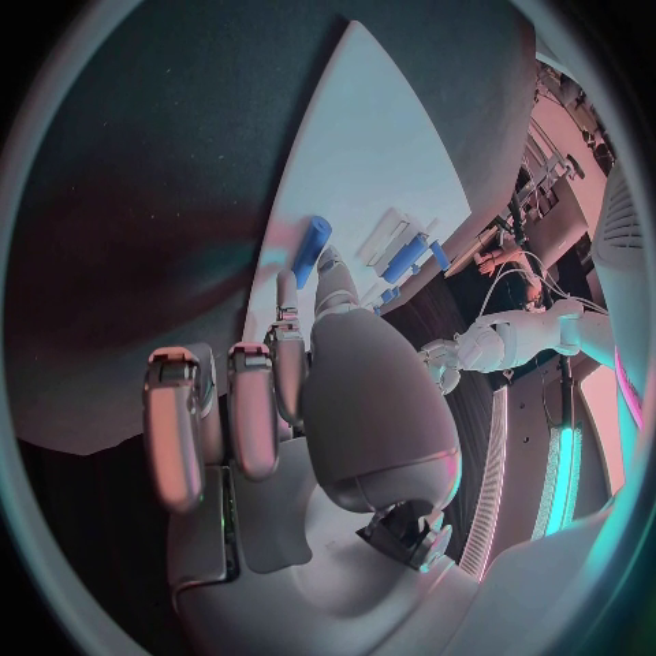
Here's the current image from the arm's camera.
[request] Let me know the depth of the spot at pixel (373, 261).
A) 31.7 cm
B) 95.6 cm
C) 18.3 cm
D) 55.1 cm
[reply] C
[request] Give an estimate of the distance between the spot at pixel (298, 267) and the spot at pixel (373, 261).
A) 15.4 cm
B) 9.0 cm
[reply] B
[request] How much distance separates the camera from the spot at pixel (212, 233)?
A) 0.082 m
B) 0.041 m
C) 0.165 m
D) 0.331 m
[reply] A
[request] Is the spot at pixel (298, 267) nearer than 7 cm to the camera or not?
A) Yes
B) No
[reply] B
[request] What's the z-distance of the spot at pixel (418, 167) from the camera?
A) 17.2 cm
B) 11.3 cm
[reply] B
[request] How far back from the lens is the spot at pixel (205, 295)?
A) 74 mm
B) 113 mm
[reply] B
